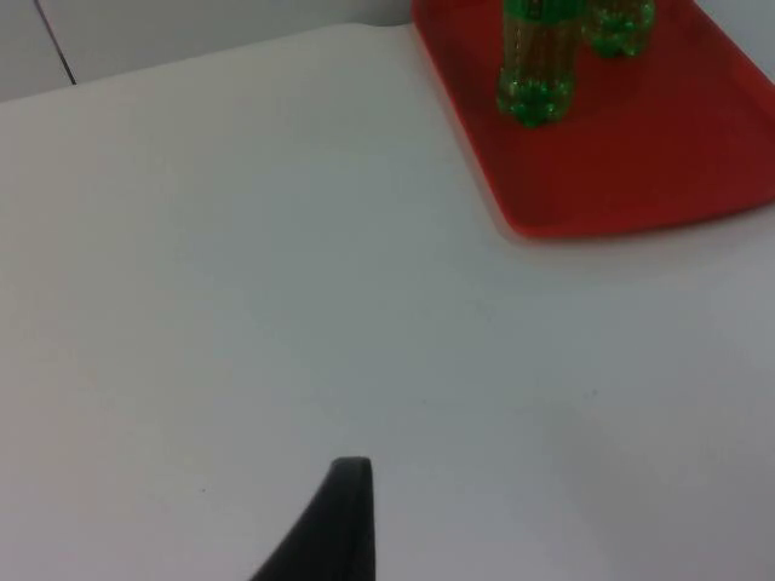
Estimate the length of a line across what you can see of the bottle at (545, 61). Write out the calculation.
True size ≈ 5.5 cm
Opposite edges: (504, 59), (574, 64)
Size in pixels = √((574 - 504)² + (64 - 59)²) = 70 px
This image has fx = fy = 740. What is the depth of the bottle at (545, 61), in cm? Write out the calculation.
Depth = focal length · true size / size in pixels = 740 · 5.5 / 70 = 58.1 cm
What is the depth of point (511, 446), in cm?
43.8
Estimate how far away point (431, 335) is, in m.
0.492
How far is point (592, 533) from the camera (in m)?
0.402
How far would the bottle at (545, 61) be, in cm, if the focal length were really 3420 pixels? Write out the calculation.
Depth = focal length · true size / size in pixels = 3420 · 5.5 / 70 = 268.7 cm
